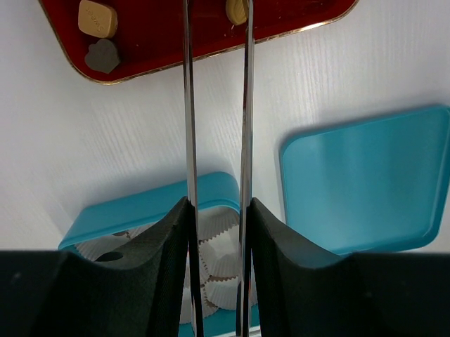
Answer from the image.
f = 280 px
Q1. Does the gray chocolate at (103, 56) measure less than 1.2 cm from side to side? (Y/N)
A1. N

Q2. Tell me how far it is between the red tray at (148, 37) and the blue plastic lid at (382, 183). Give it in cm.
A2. 28.7

